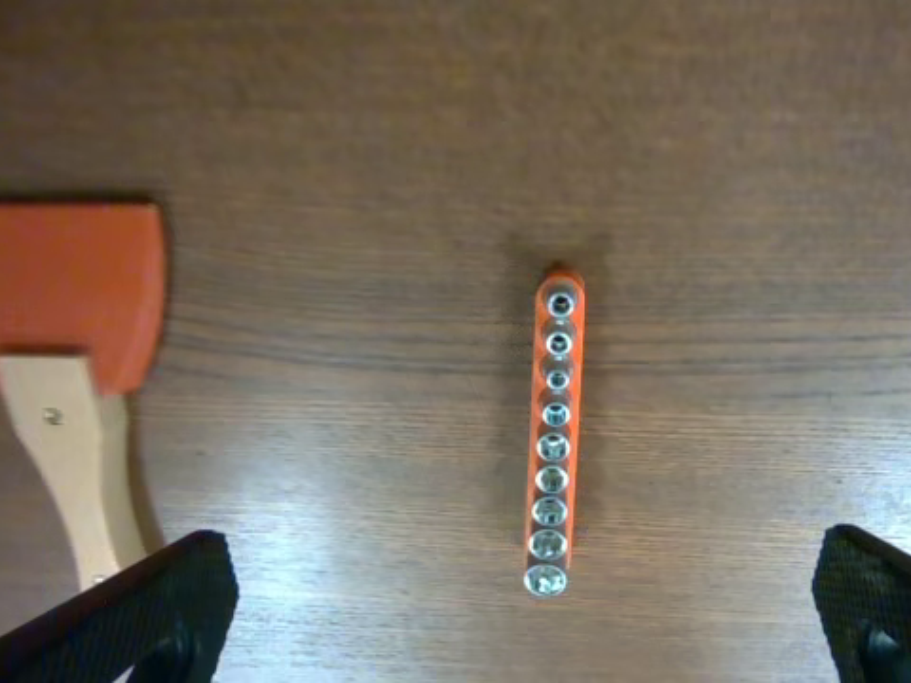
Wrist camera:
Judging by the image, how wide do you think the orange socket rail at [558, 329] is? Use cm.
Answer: About 1.6 centimeters.
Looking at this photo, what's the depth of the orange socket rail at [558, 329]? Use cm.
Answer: About 19.9 centimeters.
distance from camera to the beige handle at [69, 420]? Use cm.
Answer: About 22.6 centimeters.
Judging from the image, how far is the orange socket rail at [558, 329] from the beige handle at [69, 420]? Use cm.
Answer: About 18.5 centimeters.
